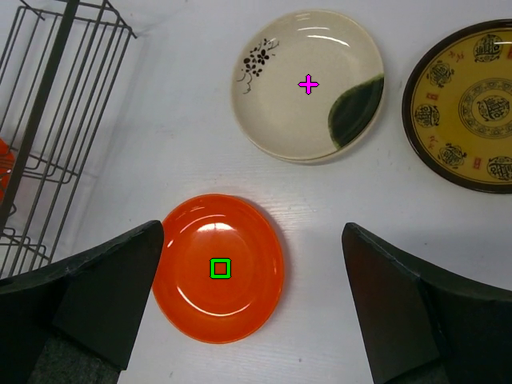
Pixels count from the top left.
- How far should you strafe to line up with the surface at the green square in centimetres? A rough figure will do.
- left: 4 cm
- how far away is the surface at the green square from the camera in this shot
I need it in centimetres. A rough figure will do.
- about 33 cm
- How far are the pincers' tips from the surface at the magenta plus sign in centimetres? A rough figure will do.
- about 22 cm
